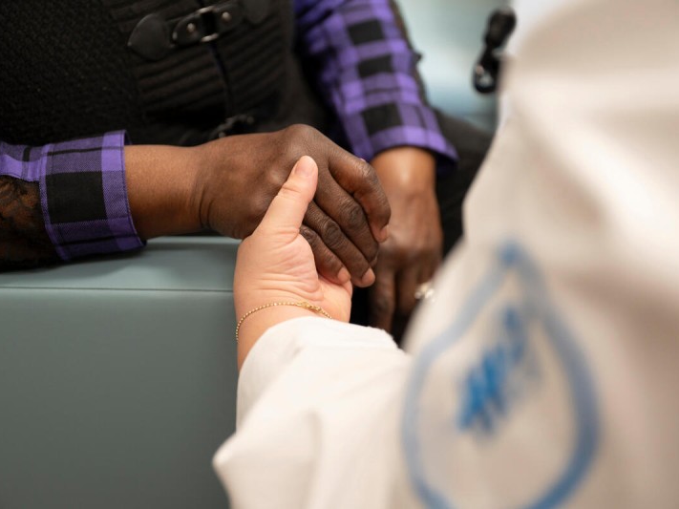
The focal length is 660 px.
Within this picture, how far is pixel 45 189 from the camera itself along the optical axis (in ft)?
2.01

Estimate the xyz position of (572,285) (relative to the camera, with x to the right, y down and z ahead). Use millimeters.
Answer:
(86, 11, 244)

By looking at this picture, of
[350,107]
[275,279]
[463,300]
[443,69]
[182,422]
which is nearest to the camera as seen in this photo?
[463,300]

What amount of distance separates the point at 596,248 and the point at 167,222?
0.49 meters

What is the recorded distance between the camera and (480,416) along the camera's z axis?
10.6 inches

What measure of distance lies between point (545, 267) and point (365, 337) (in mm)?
197

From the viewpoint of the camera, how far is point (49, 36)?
2.09 feet

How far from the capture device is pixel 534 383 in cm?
25

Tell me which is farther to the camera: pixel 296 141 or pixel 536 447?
pixel 296 141

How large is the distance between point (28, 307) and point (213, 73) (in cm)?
30

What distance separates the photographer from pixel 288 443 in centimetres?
35

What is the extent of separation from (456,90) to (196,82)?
2.55 ft

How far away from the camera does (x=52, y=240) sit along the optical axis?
623 millimetres

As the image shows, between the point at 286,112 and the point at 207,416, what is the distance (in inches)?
15.9

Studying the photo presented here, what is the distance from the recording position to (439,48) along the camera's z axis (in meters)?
1.42

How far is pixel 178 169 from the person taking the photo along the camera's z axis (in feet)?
2.08

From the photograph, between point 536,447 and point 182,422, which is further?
point 182,422

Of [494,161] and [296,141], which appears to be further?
[296,141]

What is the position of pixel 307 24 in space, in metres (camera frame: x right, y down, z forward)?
(-0.04, -0.32, 0.91)

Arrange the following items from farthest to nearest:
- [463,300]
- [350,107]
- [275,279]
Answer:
1. [350,107]
2. [275,279]
3. [463,300]

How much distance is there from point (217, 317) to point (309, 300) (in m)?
0.10

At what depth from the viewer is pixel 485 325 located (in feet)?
0.89

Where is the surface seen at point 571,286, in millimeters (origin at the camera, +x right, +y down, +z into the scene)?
(85, 12, 244)
